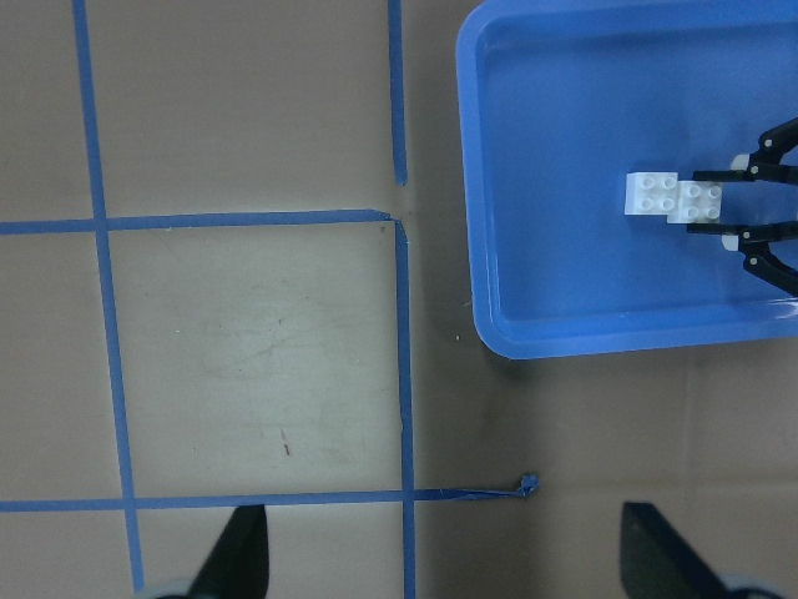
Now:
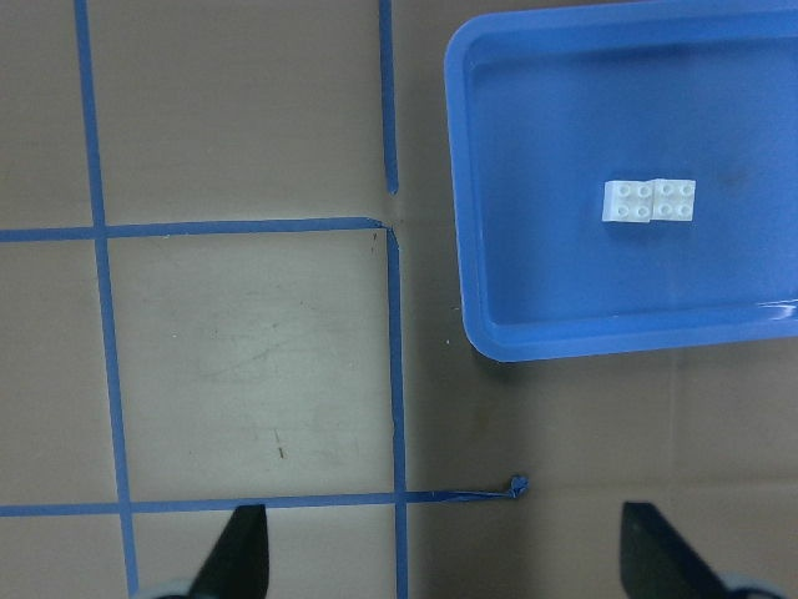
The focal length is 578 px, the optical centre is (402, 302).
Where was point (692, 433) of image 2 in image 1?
[709, 432]
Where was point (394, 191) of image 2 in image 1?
[403, 182]
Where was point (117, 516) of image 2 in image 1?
[122, 512]
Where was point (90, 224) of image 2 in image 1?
[90, 216]
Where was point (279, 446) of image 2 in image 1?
[285, 443]
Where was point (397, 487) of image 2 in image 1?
[404, 485]
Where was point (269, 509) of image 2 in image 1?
[274, 508]
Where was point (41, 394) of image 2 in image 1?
[43, 390]
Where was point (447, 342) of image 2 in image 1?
[456, 338]
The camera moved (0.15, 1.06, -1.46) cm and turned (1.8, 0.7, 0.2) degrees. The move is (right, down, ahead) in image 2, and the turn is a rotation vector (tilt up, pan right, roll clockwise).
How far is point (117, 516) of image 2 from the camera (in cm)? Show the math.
In image 1: (122, 512)
Lens distortion: small
Without the rotation = (122, 512) rotated by (-1.8, -0.7, -0.2) degrees = (111, 535)
Shift in y = 535 - 516 = 19 px
Pixels from centre = 535 - 302 = 233 px
Depth = (focal length * move down - pixels from centre * move ahead) / shift = (578 * 1.06 - 233 * (-1.46)) / 19 = (612.68 - (-340.18)) / 19 = 952.86 / 19 = 50.2 cm
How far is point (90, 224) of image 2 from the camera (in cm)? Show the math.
In image 1: (90, 216)
Lens distortion: small
Without the rotation = (90, 216) rotated by (-1.8, -0.7, -0.2) degrees = (82, 235)
Shift in y = 235 - 224 = 11 px
Pixels from centre = 235 - 302 = -67 px
Depth = (focal length * move down - pixels from centre * move ahead) / shift = (578 * 1.06 - (-67) * (-1.46)) / 11 = (612.68 - 97.82) / 11 = 514.86 / 11 = 46.8 cm
